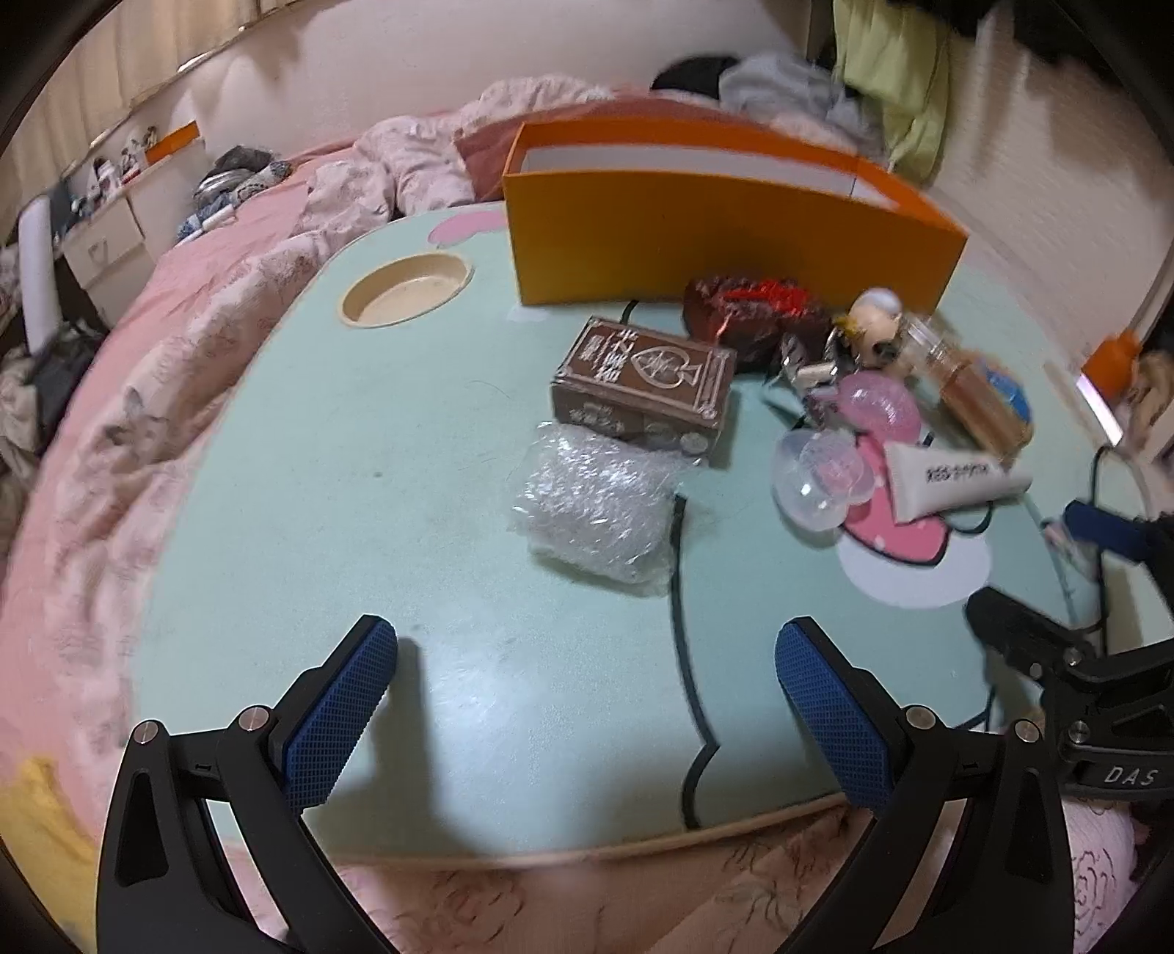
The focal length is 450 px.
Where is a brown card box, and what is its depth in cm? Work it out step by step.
Location: (642, 385)
Opposite edges: (559, 367), (725, 407)
Span in pixels = sqrt((725 - 559)^2 + (407 - 367)^2) = 171 px
True span: about 5.4 cm
Distance = focal length * true span / span in pixels = 450 * 5.4 / 171 = 14.2 cm
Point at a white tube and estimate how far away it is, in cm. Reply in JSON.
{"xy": [927, 478], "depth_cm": 12.6}
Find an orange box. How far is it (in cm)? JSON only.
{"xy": [621, 207], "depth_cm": 15.4}
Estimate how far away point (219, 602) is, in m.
0.119
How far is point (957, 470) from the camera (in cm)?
12.4
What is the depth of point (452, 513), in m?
0.138
